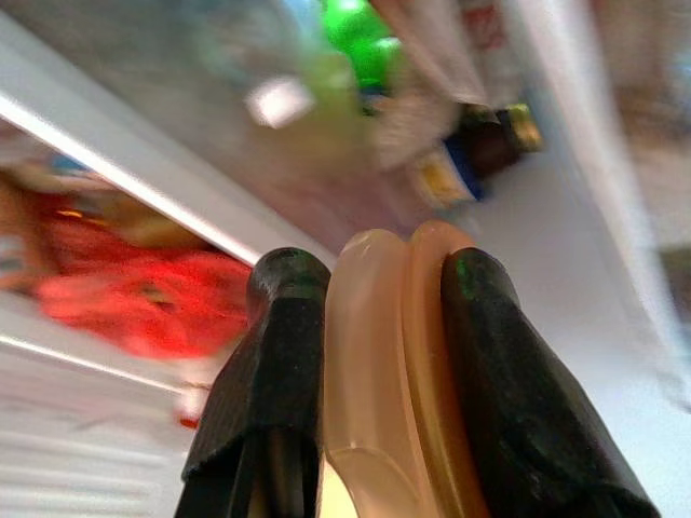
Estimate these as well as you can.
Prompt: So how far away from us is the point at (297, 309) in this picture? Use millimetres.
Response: 74 millimetres.

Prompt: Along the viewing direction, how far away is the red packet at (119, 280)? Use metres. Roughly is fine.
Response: 0.29 metres.

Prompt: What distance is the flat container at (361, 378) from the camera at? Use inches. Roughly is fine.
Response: 3 inches.

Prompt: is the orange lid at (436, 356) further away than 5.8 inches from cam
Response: No.

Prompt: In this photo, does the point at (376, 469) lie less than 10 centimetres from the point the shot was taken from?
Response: Yes.

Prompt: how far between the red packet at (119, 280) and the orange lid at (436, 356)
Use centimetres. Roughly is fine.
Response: 28 centimetres.

